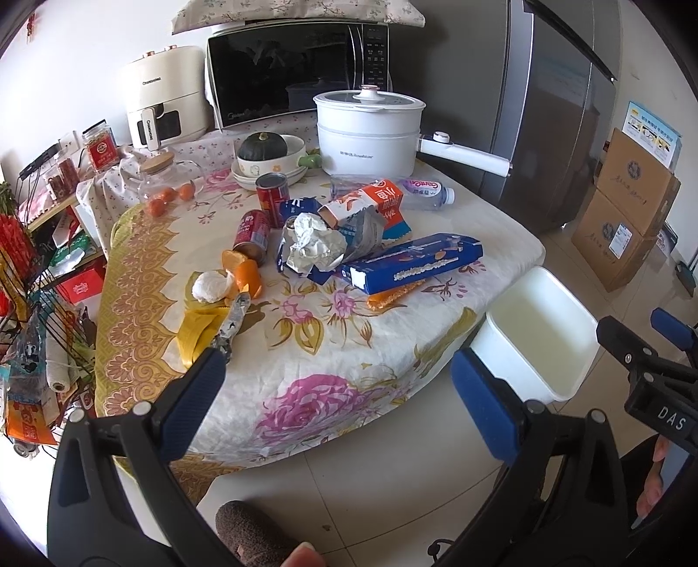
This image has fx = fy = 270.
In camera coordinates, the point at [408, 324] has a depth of 12.1 in.
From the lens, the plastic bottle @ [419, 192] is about 17.2 in away.
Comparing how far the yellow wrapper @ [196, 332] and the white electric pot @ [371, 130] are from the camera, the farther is the white electric pot.
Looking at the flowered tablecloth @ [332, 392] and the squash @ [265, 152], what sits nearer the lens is the flowered tablecloth.
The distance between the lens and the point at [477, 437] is 17.8 in.
